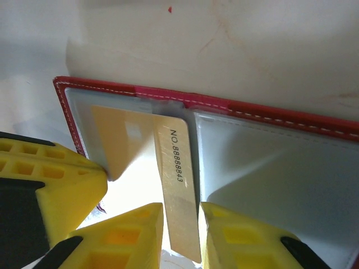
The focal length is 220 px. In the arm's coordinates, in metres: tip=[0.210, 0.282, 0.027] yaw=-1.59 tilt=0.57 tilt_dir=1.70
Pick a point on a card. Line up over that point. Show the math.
Card: pixel (176, 169)
Where the gripper would land: (190, 201)
Error right in the picture ≈ -0.007 m
Error up in the picture ≈ 0.016 m
Picture right, in the arm's axes = (cos(yaw), sin(yaw)) = (cos(-1.59), sin(-1.59)) = (-0.019, -1.000)
Picture up, in the arm's axes = (-sin(yaw), cos(yaw)) = (1.000, -0.019)
Move = error right · picture right + error up · picture up = -0.007 · (-0.019, -1.000) + 0.016 · (1.000, -0.019) = (0.016, 0.007) m
Goal = tip + move = (0.210, 0.282) + (0.016, 0.007) = (0.226, 0.289) m
Distance to move = √(0.016² + 0.007²) = 0.017 m
Already lined up (within 0.02 m)? 0.017 < 0.02, so yes
